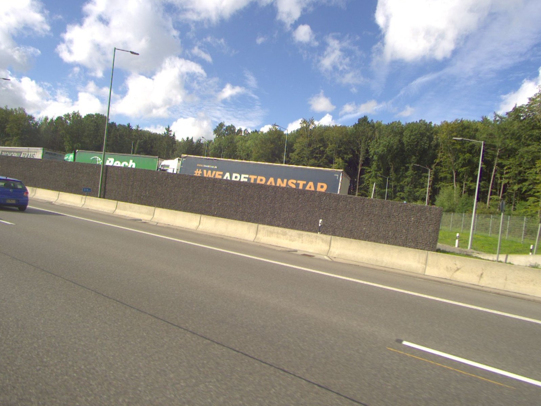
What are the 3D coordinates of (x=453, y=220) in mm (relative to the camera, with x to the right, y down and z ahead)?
(23305, 2127, 42016)

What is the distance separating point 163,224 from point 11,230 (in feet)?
27.5

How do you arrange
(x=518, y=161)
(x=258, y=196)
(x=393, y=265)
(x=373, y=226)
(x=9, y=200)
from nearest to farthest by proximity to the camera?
1. (x=393, y=265)
2. (x=9, y=200)
3. (x=373, y=226)
4. (x=258, y=196)
5. (x=518, y=161)

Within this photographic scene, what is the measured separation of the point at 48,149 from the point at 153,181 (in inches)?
990

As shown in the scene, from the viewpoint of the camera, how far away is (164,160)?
3067 cm

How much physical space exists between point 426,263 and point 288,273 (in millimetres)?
5545

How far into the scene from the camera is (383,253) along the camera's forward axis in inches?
469

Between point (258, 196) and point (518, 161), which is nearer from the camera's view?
point (258, 196)

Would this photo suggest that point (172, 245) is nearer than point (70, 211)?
Yes

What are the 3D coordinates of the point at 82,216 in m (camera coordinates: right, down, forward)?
(-9.53, 0.65, 17.15)

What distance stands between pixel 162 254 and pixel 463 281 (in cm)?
914

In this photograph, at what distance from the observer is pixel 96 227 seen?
13.0m

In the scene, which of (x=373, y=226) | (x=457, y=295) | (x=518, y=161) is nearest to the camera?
(x=457, y=295)

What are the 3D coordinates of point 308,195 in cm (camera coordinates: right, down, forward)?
(233, -45, 2039)

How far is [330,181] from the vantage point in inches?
881

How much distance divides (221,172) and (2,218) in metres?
15.5

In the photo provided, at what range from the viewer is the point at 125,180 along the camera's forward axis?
87.4 ft

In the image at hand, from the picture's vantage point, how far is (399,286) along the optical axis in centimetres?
868

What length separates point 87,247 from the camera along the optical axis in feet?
28.1

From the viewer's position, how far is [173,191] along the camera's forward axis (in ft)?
79.5

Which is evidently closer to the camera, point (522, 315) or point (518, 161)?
point (522, 315)

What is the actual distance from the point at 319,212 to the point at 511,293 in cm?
1154

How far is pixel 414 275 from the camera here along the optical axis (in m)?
10.6
